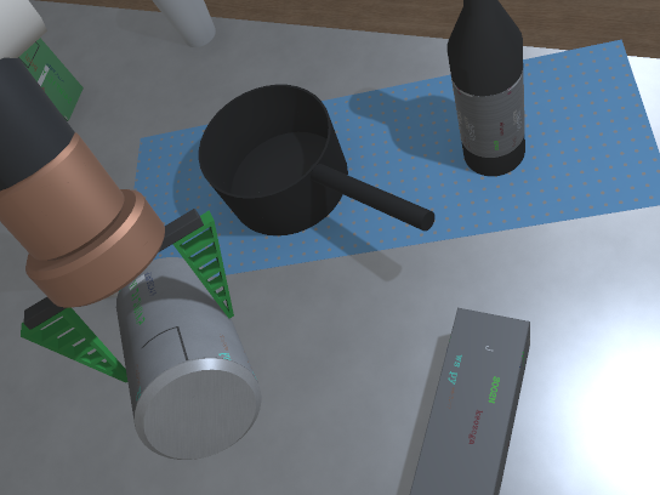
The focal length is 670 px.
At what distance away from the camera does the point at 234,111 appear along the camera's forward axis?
878mm

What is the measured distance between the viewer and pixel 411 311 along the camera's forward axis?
2.519ft

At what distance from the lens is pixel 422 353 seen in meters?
0.740

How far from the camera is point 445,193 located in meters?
0.829

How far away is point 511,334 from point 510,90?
25.2 centimetres

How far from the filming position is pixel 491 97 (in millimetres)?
697

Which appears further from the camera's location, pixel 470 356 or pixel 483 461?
pixel 470 356

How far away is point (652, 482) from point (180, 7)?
0.863m

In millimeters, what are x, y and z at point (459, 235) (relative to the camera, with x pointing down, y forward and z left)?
(-14, 797, -154)

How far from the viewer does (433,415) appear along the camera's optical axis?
640 millimetres

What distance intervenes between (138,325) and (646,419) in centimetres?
51.0

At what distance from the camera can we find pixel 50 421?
0.826 m

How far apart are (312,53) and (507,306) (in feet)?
1.620

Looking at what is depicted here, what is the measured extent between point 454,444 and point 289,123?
492 mm

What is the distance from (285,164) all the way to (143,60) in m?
0.356

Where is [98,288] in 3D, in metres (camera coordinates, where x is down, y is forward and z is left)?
(0.020, 0.330, 0.112)

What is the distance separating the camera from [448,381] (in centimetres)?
65.2

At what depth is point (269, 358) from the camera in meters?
0.787

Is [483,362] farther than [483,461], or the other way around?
[483,362]

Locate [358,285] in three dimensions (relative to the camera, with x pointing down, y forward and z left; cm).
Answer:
(4.6, 80.2, -3.4)
